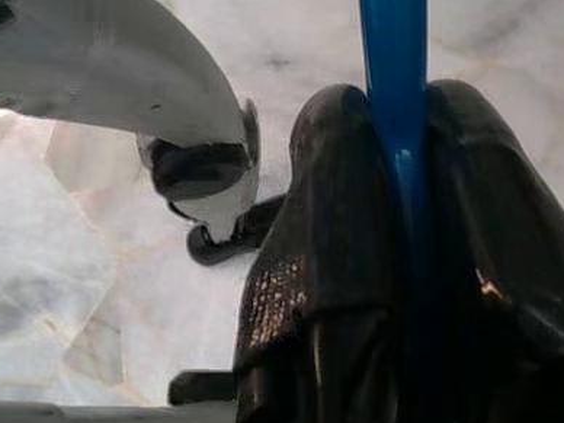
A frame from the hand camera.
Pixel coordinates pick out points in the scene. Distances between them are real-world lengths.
How long would a straight line from pixel column 275, row 53 to pixel column 451, row 63 be? Answer in a sentence. It comes to 10.8 inches.
In this image, is pixel column 451, row 63 over 20 inches away from the camera? Yep
Quick one: depth of pixel column 18, row 207? Tell me briefly. 38.9 inches from the camera.
